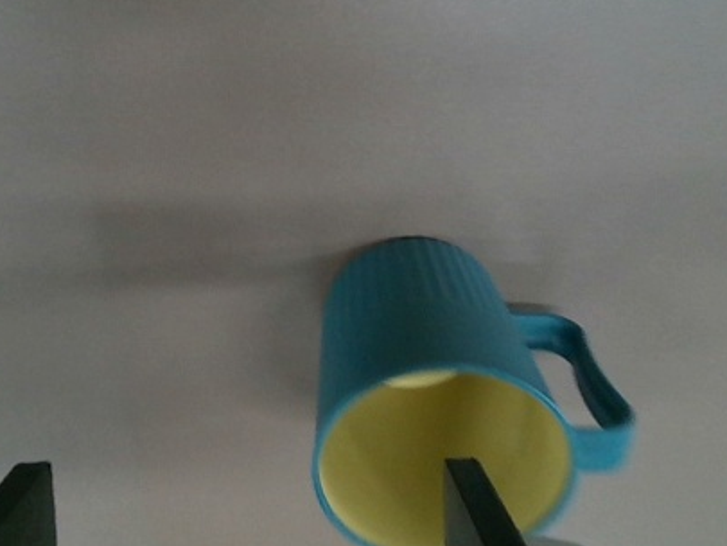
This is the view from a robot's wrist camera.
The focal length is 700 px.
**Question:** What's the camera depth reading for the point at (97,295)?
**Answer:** 294 mm

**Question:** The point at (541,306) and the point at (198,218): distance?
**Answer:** 150 mm

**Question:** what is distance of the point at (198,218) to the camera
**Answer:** 280 mm

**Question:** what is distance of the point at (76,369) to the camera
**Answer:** 311 mm

